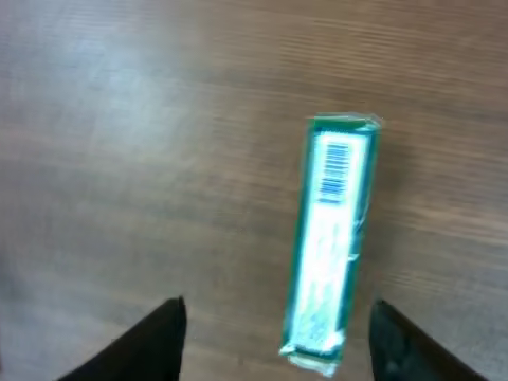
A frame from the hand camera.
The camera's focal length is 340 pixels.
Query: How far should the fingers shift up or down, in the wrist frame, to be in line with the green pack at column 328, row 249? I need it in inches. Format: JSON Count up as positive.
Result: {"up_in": 0.1}
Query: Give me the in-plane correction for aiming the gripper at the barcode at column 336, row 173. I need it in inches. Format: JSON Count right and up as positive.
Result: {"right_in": 0.8, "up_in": 1.1}
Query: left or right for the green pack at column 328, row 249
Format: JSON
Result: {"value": "right"}
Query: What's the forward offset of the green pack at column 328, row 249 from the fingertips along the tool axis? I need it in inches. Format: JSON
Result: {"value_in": 1.1}
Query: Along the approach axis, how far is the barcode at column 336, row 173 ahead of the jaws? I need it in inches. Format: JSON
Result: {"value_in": 1.5}
